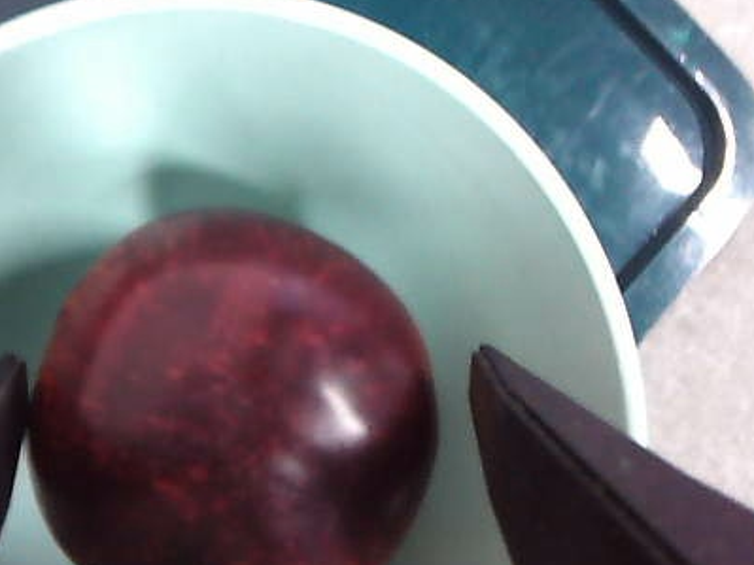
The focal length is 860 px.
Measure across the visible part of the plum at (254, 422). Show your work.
True size: about 5.3 cm
Opposite edges: (44, 357), (428, 477)
Size in the image = sqrt((428 - 44)^2 + (477 - 357)^2) = 402 px
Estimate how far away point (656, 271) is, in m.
0.193
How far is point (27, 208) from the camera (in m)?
0.153
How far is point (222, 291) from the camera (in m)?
0.110
